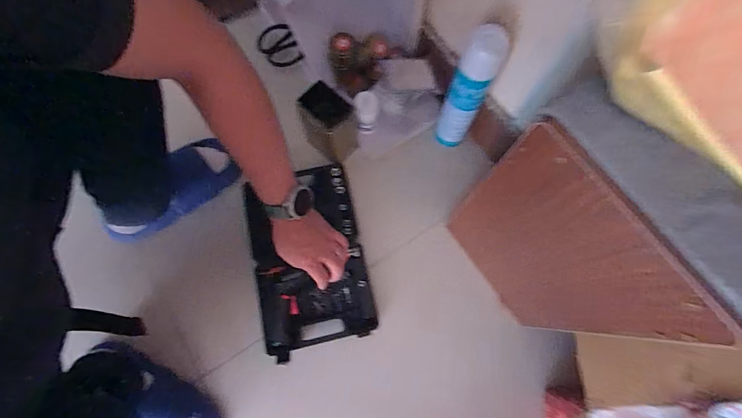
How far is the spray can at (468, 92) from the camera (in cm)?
64.0
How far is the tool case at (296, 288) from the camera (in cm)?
68.1
